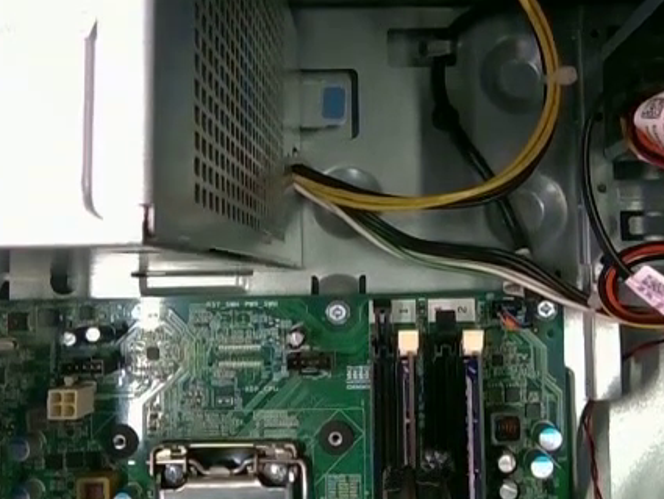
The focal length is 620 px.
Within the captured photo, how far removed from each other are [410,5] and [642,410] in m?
0.177

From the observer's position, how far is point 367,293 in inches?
8.95

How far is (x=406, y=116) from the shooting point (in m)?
0.232

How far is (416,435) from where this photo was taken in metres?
0.209

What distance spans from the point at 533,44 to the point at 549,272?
8.9 cm

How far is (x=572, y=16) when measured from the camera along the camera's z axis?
0.224 metres

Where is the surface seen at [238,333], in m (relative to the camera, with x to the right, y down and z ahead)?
(-0.033, 0.030, 0.221)

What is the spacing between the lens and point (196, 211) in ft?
0.328

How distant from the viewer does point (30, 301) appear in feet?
0.746

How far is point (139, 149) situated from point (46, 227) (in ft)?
0.050

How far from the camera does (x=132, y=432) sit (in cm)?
22.1

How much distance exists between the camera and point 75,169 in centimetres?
8.0

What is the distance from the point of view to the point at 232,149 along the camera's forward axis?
125 mm

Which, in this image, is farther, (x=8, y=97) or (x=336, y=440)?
(x=336, y=440)

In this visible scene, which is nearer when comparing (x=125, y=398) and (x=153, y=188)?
(x=153, y=188)

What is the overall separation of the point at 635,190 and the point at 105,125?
19.6 centimetres

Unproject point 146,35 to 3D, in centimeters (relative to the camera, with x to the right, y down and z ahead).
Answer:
(-2.4, -2.8, 8.1)

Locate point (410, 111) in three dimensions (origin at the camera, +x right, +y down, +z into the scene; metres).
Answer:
(0.030, -0.052, 0.232)

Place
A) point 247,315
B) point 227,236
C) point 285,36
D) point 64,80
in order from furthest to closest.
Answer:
point 247,315
point 285,36
point 227,236
point 64,80

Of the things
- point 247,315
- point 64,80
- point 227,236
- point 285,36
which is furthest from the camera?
point 247,315

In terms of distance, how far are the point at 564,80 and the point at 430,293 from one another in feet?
0.285

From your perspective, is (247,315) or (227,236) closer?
(227,236)
